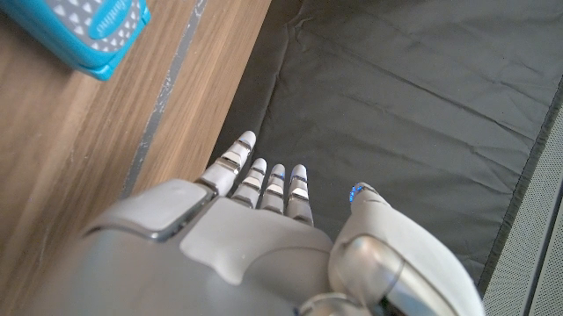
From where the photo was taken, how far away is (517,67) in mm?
546

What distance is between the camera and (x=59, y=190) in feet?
0.445

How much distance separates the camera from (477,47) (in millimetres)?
531

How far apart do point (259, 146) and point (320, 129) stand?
0.523 feet

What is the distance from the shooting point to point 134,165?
20.3 cm

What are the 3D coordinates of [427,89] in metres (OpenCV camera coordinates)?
(0.377, -0.186, 0.519)

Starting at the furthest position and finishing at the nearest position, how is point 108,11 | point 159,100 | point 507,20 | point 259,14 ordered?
point 507,20 → point 259,14 → point 159,100 → point 108,11

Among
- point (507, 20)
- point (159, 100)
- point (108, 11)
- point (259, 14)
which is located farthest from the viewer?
point (507, 20)

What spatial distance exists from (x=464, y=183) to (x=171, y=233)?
0.730 metres

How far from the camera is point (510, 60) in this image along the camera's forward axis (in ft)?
1.781

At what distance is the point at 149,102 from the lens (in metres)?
0.190

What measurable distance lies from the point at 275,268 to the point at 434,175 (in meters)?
0.631

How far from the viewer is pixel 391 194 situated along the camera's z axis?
1.728ft

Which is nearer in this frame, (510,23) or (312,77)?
(312,77)

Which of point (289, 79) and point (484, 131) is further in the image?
point (484, 131)

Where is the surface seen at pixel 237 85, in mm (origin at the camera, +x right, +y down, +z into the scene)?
(-113, -173, 460)

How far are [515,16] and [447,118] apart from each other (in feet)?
1.063

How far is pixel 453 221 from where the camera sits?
0.554 meters

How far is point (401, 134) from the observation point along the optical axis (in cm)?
51.8

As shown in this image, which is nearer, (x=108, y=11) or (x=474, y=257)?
(x=108, y=11)

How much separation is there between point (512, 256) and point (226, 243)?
900mm

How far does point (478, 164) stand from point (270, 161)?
0.585 m

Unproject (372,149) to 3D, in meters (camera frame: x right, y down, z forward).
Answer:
(0.230, -0.037, 0.512)
